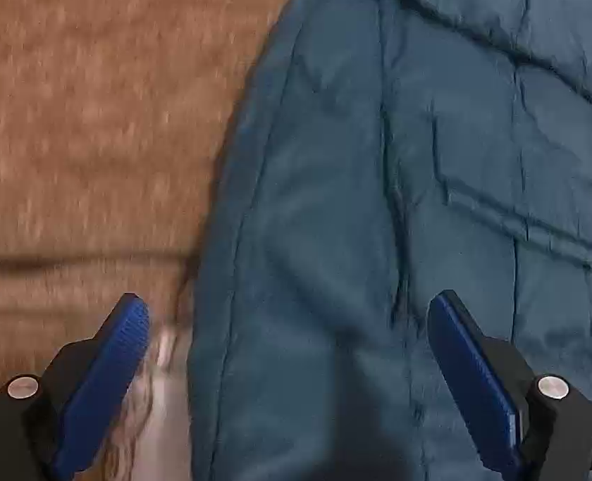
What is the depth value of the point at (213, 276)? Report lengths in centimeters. 16.0
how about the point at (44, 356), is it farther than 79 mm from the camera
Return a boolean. True
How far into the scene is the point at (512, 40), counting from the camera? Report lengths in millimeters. 243
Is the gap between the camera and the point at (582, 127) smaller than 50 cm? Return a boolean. True
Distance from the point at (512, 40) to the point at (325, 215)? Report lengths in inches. 7.6
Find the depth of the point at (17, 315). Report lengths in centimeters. 17.0
